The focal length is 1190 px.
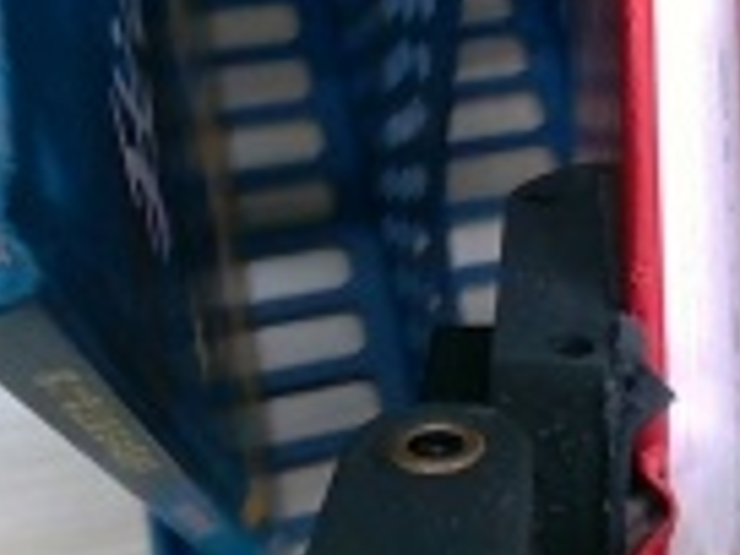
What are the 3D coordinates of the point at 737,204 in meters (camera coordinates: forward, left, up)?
(0.089, -0.029, 0.006)

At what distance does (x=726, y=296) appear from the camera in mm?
88

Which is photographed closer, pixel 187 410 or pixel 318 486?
pixel 187 410

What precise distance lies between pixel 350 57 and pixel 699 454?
13.32 inches

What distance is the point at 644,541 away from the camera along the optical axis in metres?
0.09

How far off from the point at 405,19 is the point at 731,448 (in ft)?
0.80

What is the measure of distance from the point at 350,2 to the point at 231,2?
0.199ft

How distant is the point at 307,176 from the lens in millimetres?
417

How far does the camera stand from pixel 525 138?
1.408ft

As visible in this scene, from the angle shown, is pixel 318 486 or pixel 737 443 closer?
pixel 737 443

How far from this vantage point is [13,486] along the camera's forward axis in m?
0.38

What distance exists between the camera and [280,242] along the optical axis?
0.41 m

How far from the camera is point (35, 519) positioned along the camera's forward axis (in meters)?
0.38

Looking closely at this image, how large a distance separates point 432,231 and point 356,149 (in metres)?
0.10

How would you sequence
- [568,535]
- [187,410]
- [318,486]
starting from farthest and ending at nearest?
1. [318,486]
2. [187,410]
3. [568,535]

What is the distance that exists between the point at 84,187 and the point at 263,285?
0.28 m

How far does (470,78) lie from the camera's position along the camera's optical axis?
0.43 meters

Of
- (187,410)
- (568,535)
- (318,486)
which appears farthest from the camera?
(318,486)

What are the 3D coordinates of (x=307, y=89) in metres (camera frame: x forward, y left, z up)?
(0.428, 0.020, 0.067)

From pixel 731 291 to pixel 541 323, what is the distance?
16 millimetres

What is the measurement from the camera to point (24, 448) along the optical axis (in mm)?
382

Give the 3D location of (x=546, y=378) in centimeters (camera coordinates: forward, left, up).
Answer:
(8.1, -1.2, -0.7)

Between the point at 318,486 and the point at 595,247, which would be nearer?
the point at 595,247
